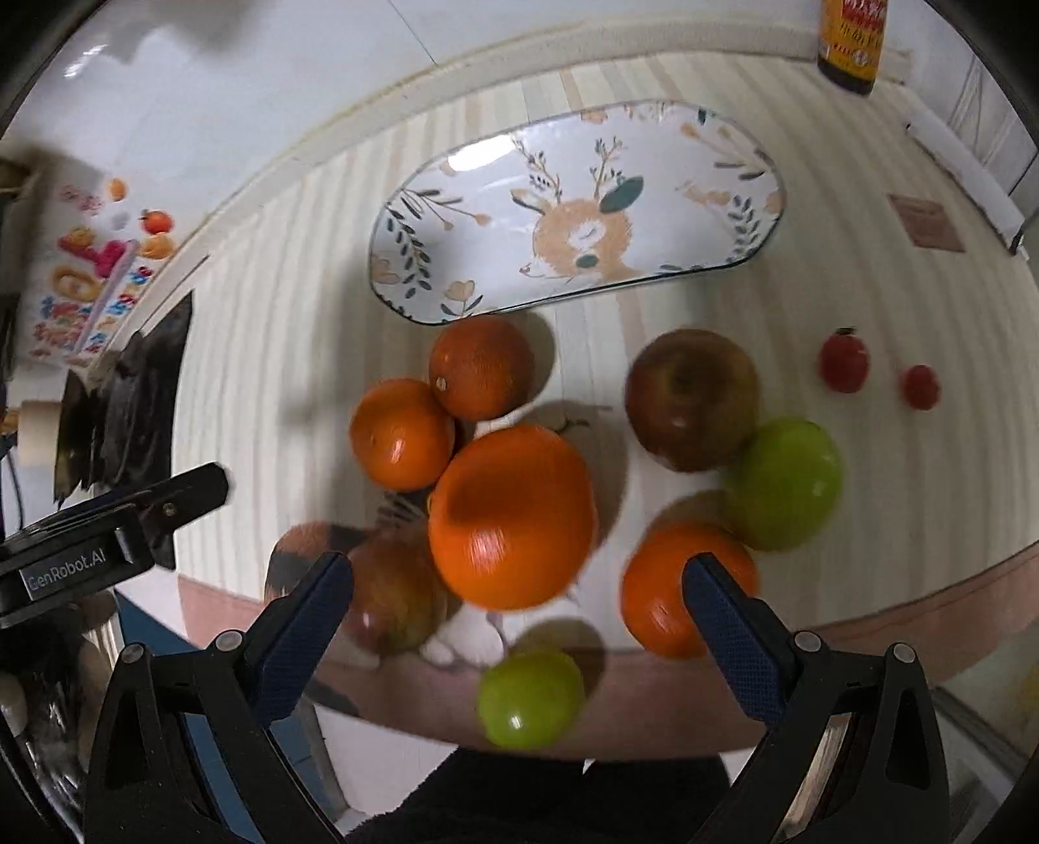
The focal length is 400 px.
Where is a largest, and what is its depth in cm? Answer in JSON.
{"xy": [512, 515], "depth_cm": 15.2}
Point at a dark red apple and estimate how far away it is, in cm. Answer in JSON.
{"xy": [691, 400], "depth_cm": 14.4}
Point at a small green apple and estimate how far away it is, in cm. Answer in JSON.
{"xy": [530, 698], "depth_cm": 16.2}
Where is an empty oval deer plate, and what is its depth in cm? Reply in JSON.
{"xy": [577, 208], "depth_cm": 22.4}
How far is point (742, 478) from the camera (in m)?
0.15
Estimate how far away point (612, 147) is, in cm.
21.9
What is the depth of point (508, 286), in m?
0.23
